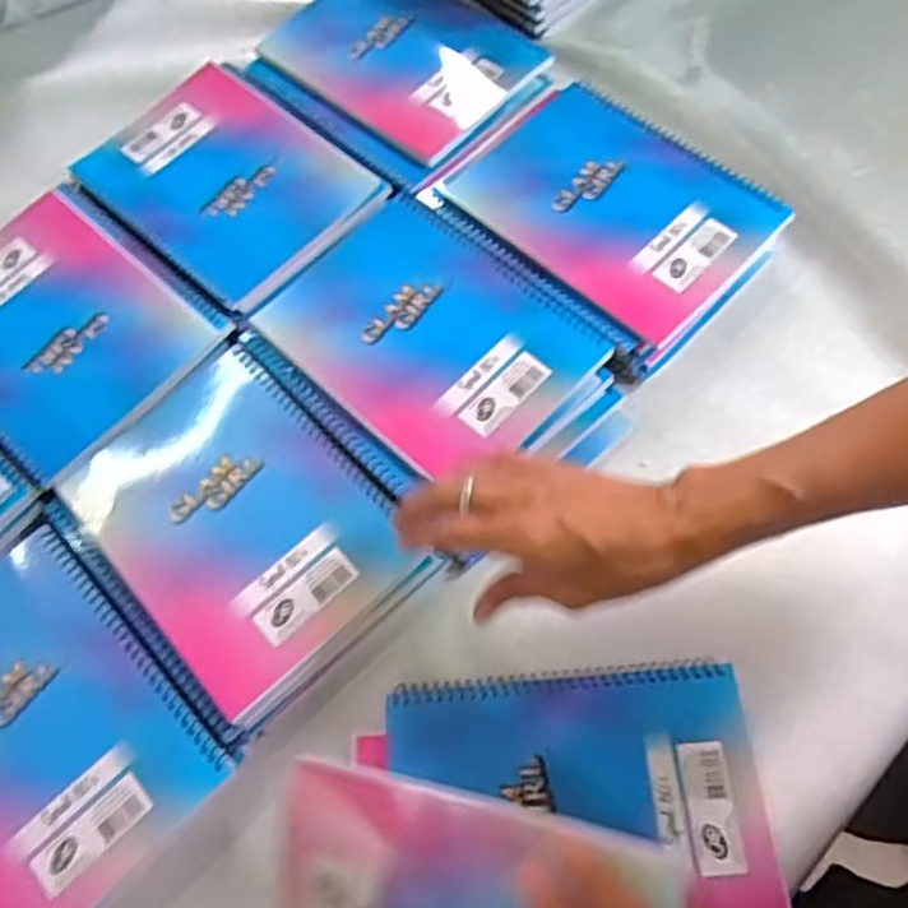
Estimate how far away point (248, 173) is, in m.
0.582
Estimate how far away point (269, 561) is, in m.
0.475
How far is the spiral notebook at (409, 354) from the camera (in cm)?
52.4
